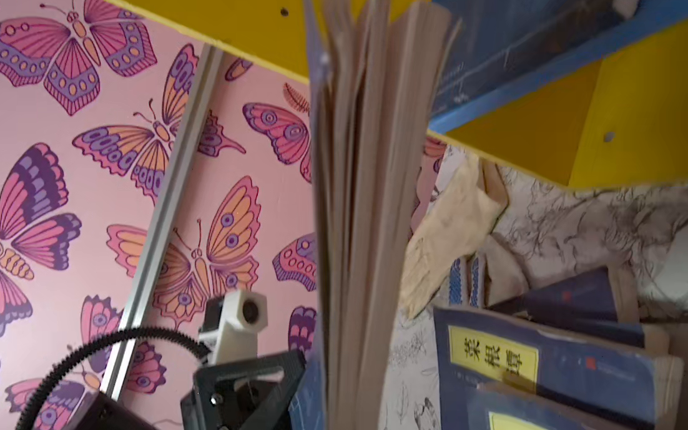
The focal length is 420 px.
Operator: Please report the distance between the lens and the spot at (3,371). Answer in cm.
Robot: 64 centimeters
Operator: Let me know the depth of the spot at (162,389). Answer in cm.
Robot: 67 centimeters
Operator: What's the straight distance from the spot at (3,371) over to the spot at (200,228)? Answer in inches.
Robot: 14 inches
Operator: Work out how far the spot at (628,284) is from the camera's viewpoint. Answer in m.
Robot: 0.28 meters
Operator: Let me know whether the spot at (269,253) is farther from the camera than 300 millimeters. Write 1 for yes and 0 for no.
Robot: 1
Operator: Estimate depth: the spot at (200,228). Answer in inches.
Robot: 27 inches
